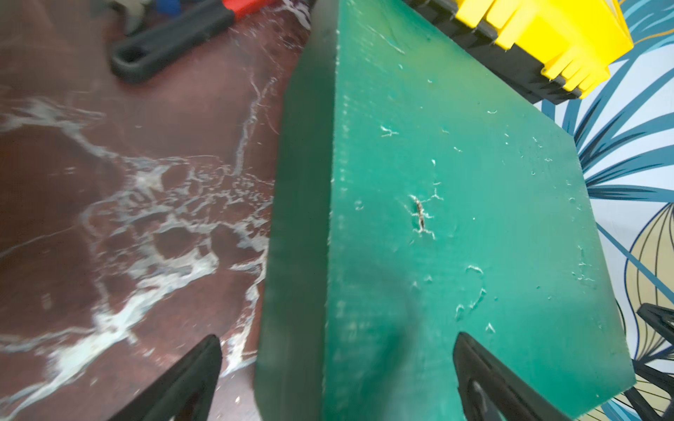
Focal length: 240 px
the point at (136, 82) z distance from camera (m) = 0.172
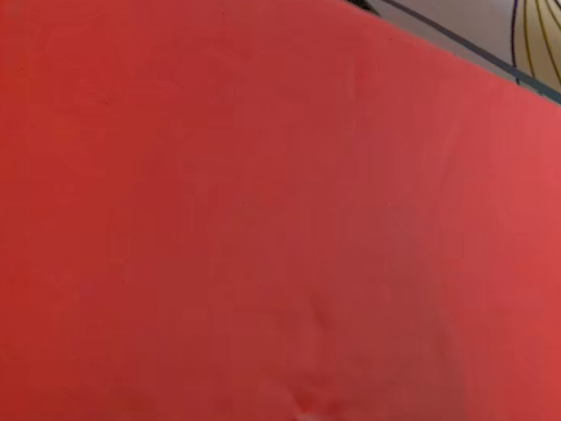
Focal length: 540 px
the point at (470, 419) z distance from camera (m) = 0.105
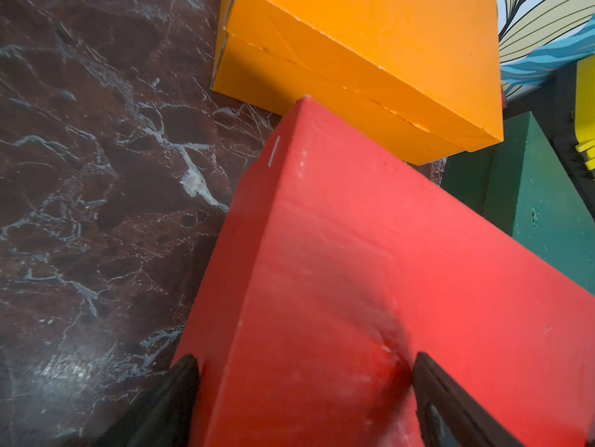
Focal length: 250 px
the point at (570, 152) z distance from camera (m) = 0.433
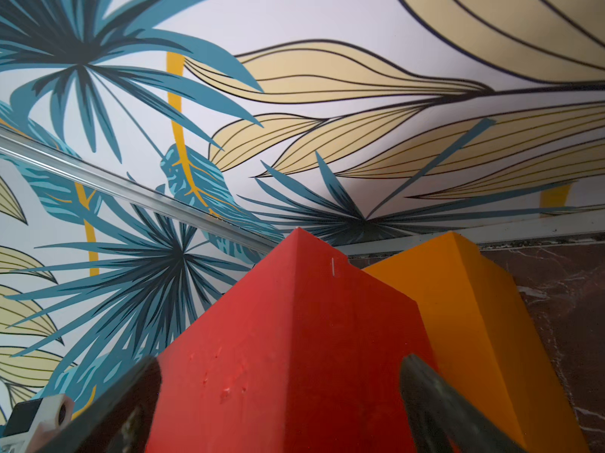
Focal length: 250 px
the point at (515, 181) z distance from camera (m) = 0.267
